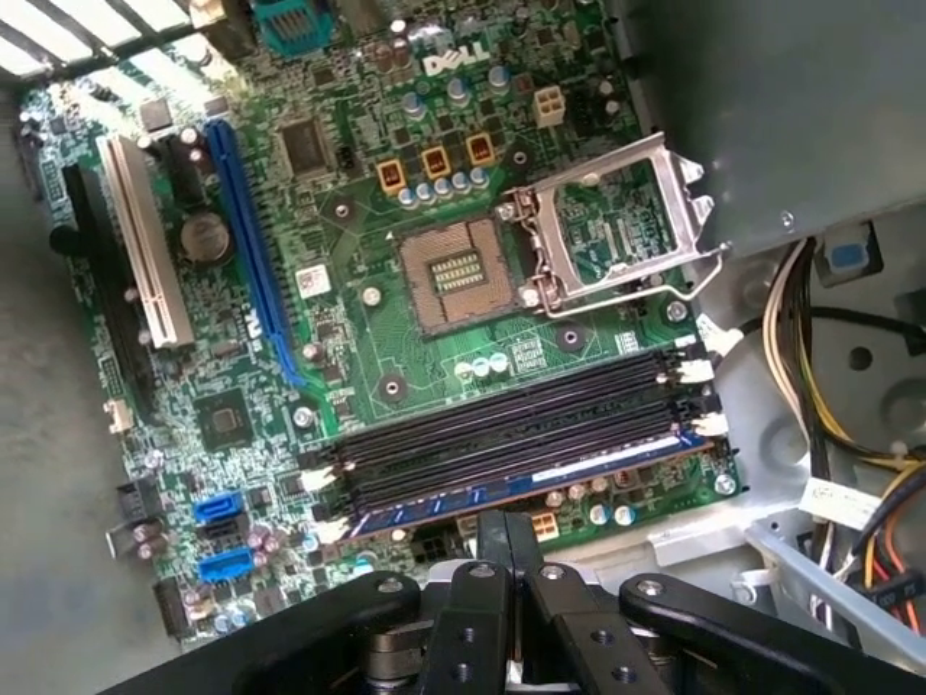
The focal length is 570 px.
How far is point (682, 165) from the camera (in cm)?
20.1
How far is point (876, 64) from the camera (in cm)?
11.4
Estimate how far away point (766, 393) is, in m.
0.236
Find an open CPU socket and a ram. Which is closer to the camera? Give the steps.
Open CPU socket: pixel (456, 277), depth ≈ 23.0 cm
Ram: pixel (521, 488), depth ≈ 19.9 cm
Depths: 19.9 < 23.0
Closer to the camera: ram
